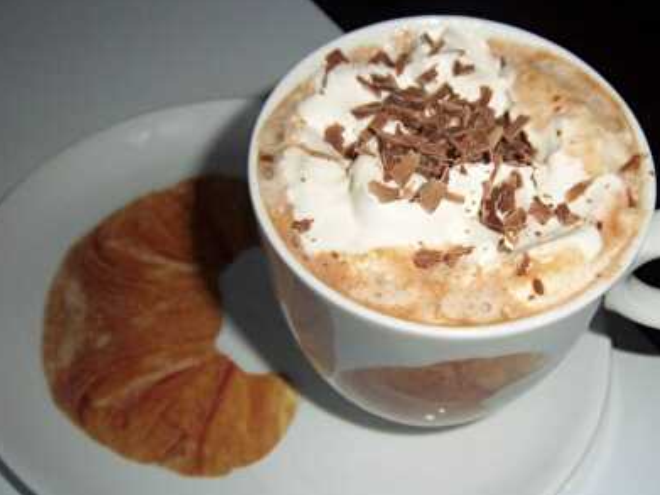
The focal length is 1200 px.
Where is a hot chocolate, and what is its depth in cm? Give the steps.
Pixel: (451, 176)
Edge pixels: (259, 159), (640, 193)
Size in pixels = √((640 - 259)² + (193 - 159)²) = 383 px
Actual size ≈ 9.0 cm
Distance = focal length × actual size / size in pixels = 1200 × 9.0 / 383 = 28.2 cm
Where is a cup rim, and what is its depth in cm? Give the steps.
Pixel: (422, 326)
Edge pixels: (254, 134), (642, 242)
Size in pixels = √((642 - 254)² + (242 - 134)²) = 403 px
Actual size ≈ 9.0 cm
Distance = focal length × actual size / size in pixels = 1200 × 9.0 / 403 = 26.8 cm
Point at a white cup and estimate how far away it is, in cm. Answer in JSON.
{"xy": [512, 347], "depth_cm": 27.0}
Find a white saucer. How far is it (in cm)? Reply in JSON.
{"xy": [330, 441], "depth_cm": 32.3}
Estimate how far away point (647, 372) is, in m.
0.350
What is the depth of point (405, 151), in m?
0.284
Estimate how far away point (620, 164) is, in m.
0.287
